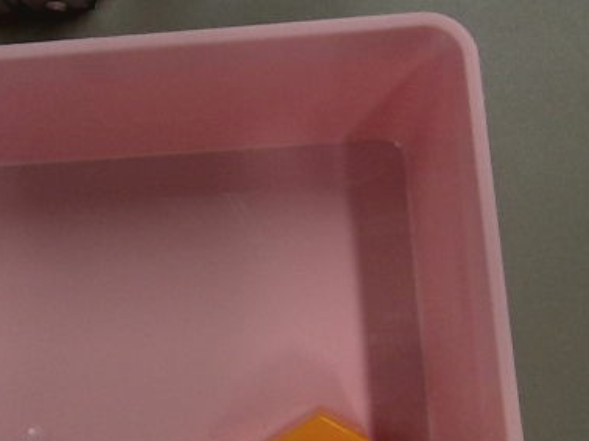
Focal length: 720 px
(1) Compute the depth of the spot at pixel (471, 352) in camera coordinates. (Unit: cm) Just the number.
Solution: 21.6
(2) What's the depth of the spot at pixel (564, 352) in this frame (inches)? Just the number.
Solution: 11.2
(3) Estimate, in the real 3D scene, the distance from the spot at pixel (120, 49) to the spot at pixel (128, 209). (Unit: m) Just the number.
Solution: 0.108
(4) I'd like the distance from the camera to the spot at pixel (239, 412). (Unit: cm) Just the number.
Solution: 28.6
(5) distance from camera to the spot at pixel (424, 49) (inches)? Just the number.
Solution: 8.3
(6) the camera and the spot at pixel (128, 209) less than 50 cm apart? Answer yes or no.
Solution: Yes
